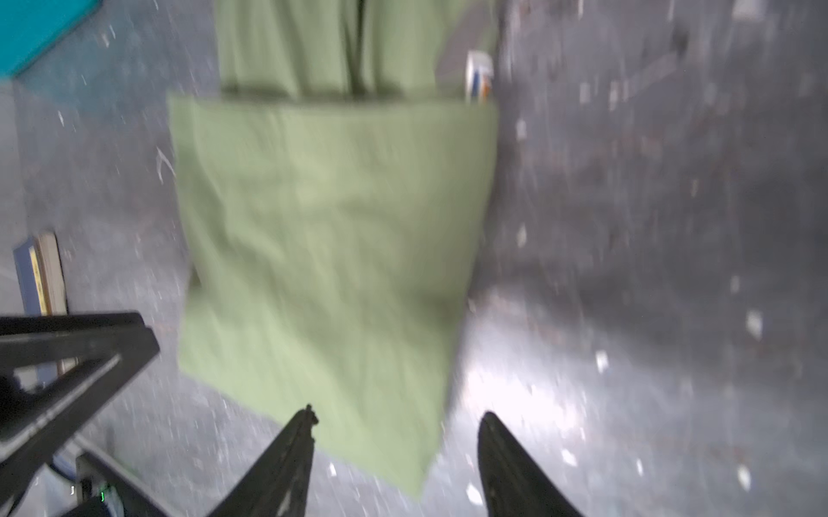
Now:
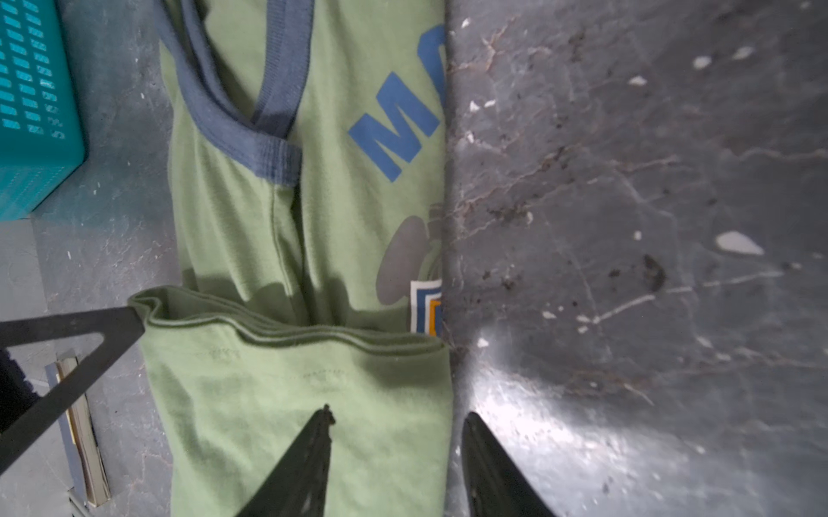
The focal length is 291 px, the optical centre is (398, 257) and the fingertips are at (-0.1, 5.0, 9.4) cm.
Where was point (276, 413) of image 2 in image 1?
[316, 203]
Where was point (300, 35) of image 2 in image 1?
out of view
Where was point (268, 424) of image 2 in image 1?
[304, 217]
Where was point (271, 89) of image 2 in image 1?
out of view
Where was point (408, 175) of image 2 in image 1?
out of view
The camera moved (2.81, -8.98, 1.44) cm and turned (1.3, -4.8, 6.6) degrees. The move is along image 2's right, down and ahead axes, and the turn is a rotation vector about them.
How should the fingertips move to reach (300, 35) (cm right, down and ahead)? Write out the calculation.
In image 1: out of view, so can't triangulate
Estimated depth ≈ 12.6 cm
Right of the camera ≈ -4.2 cm
Down from the camera ≈ -9.0 cm
Offset = (right, down, depth) − fingertips = (-4.2, -9.0, 12.6) − (-0.1, 5.0, 9.4) = (-4.1, -14.0, 3.2) cm
If I closed now, would that point be between the fingertips? no
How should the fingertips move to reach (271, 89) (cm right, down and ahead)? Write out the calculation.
In image 1: out of view, so can't triangulate
Estimated depth ≈ 13.8 cm
Right of the camera ≈ -6.0 cm
Down from the camera ≈ -7.5 cm
Offset = (right, down, depth) − fingertips = (-6.0, -7.5, 13.8) − (-0.1, 5.0, 9.4) = (-5.9, -12.5, 4.4) cm
If I closed now, would that point be between the fingertips? no
